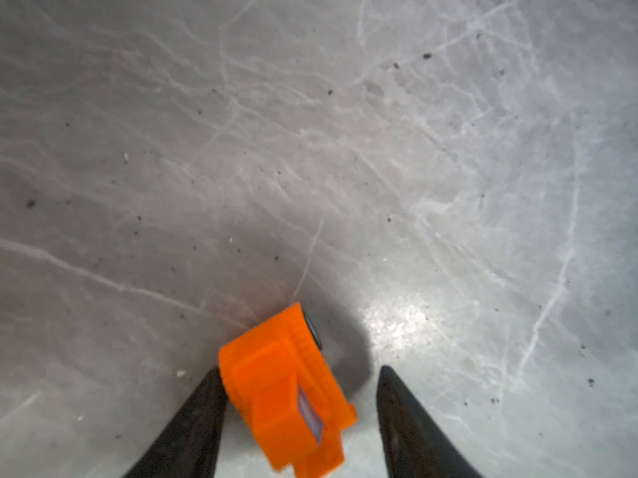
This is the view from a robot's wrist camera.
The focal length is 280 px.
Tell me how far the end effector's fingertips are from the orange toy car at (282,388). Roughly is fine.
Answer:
about 2 centimeters
